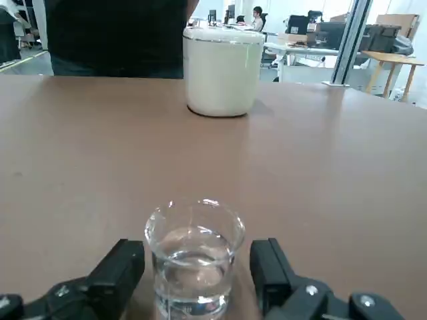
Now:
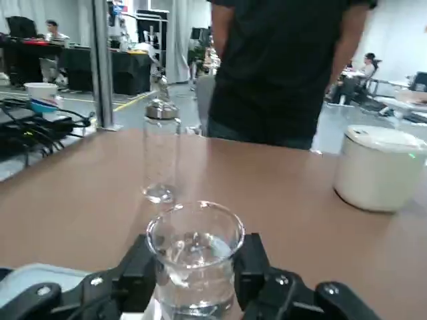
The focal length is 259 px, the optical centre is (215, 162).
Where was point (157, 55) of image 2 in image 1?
[22, 12]
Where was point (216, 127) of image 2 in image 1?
[62, 65]
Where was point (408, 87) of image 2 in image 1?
[285, 31]
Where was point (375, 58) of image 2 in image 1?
[263, 12]
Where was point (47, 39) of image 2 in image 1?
out of view
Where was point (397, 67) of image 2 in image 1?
[281, 20]
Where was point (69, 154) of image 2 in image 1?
out of view
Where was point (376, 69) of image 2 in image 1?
[264, 22]
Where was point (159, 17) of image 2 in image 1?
out of view
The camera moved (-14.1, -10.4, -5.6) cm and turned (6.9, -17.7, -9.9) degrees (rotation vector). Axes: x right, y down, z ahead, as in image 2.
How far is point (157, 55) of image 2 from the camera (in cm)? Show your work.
Match in image 1: (22, 12)
Lens distortion: small
Without the rotation = (22, 12) rotated by (-6.9, 17.7, 9.9) degrees = (152, 50)
Shift in x = 152 - 157 = -5 px, too small to triangulate
Depth by eye ≈ 649.7 cm
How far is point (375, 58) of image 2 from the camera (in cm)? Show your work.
Match in image 1: (263, 12)
Lens distortion: small
Without the rotation = (263, 12) rotated by (-6.9, 17.7, 9.9) degrees = (373, 53)
Shift in y = 53 - 58 = -5 px, too small to triangulate
Depth by eye ≈ 591.5 cm
